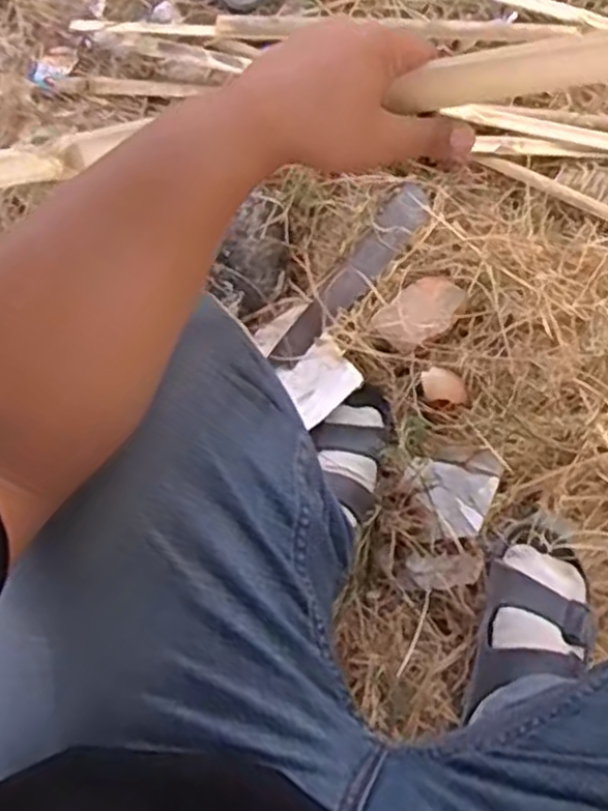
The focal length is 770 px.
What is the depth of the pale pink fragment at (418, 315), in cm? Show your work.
Endpoints: (387, 343), (454, 284)
Physical span ≈ 10.1 cm
Span in the image = √((454 - 387)² + (343 - 284)²) = 89 px
Depth = focal length · physical span / span in the image = 770 · 10.1 / 89 = 87.4 cm
